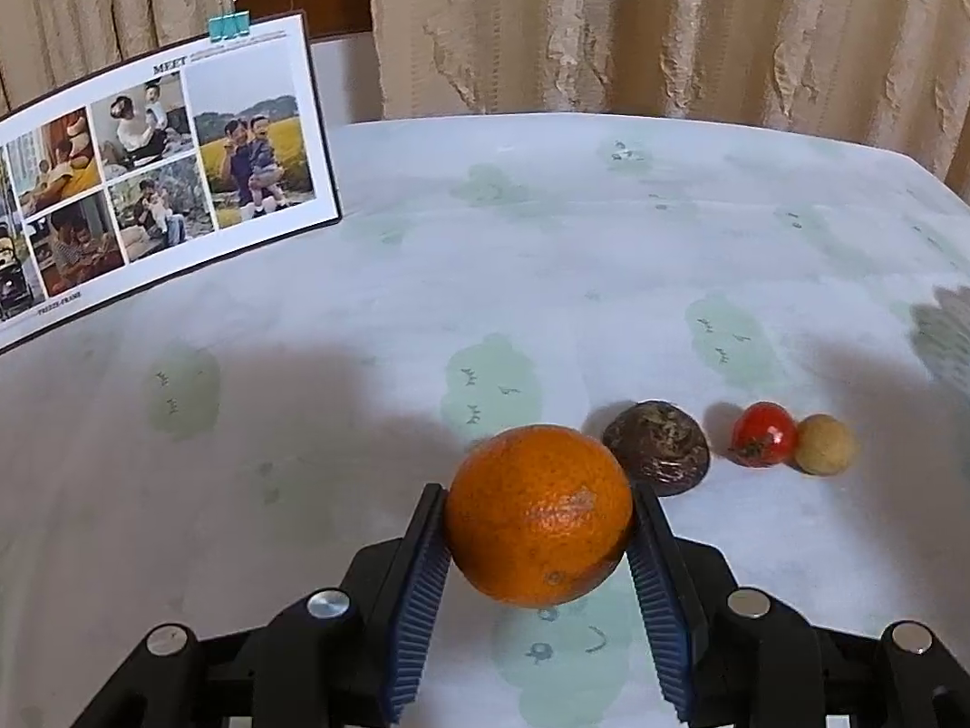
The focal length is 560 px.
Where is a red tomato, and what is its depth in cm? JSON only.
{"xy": [762, 438], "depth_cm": 20.1}
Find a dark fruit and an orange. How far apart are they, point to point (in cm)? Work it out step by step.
Dark fruit: at (652, 438), depth ≈ 19.8 cm
Orange: at (541, 508), depth ≈ 9.8 cm
Offset in the image plane ≈ 4.1 cm
Depth offset = 19.8 − 9.8 = 10.0 cm
Total distance = √(offset in the image plane² + depth offset²) = √(4.1² + 10.0²) = 10.8 cm
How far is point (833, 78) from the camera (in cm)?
68.3
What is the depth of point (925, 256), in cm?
34.7
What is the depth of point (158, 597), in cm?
15.6
